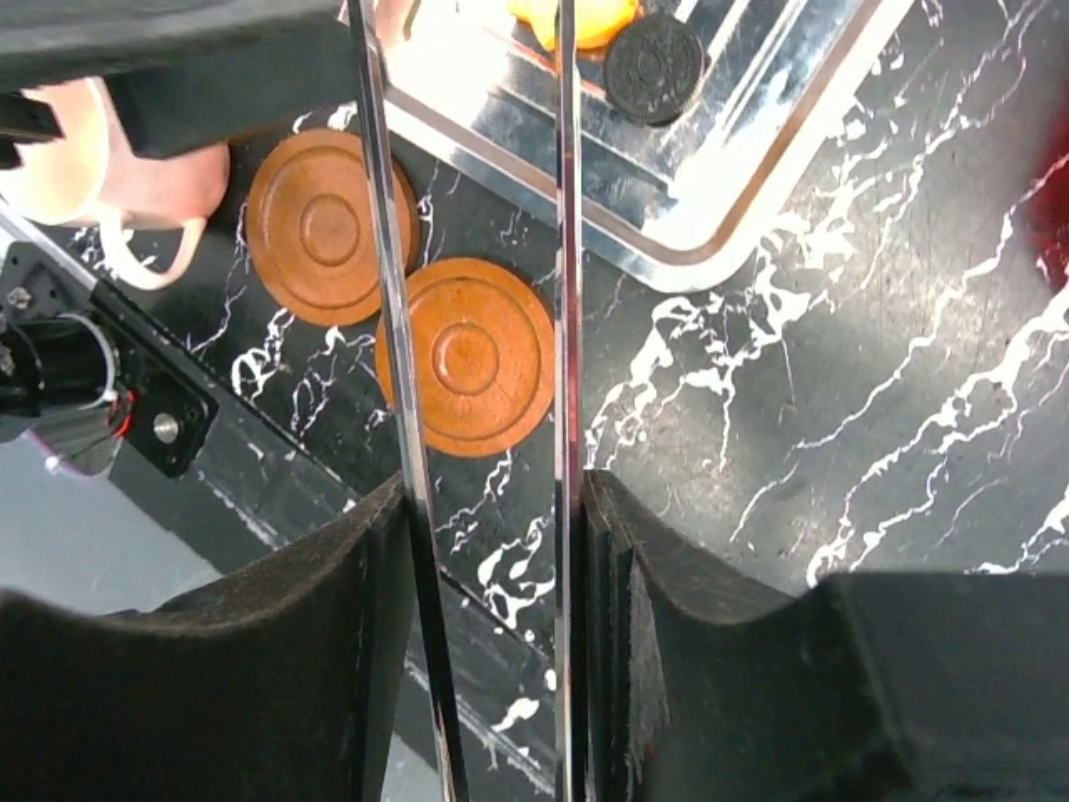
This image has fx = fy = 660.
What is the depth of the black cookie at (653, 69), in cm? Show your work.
Physical size ≈ 4.7 cm
Opposite edges: (618, 34), (689, 105)
Size in the image = √((689 - 618)² + (105 - 34)²) = 100 px
Depth = focal length · physical size / size in the image = 660 · 4.7 / 100 = 31.0 cm
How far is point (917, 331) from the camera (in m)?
0.299
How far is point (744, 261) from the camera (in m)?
0.316
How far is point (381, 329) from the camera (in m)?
0.385
